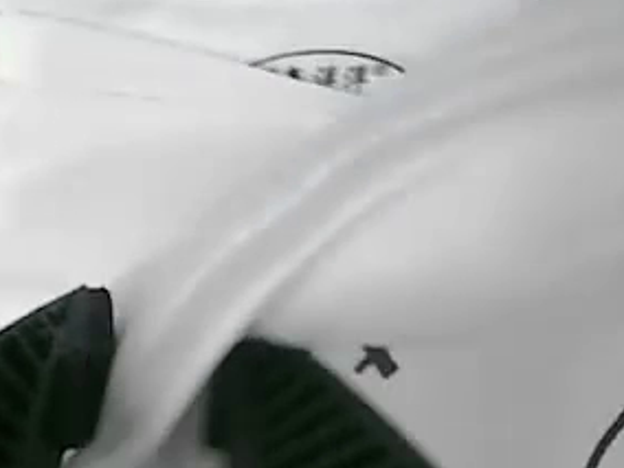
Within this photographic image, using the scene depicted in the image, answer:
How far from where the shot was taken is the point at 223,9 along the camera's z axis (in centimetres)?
13.8

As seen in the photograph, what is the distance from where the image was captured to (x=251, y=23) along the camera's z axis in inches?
5.49

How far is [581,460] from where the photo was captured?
0.570 feet

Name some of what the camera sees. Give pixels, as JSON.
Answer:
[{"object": "white shirt", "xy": [183, 71]}]

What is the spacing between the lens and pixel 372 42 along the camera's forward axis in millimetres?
143

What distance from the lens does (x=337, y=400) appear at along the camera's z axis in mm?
112
